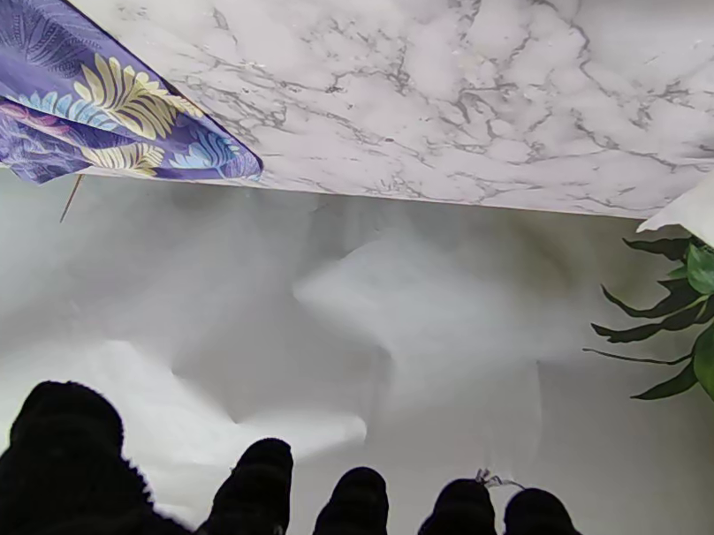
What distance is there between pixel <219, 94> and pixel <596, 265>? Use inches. 24
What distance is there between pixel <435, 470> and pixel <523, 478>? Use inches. 5
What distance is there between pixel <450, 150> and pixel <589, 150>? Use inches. 4
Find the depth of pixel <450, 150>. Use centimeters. 36
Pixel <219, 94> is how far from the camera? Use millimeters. 302
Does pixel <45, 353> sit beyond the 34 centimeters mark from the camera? yes
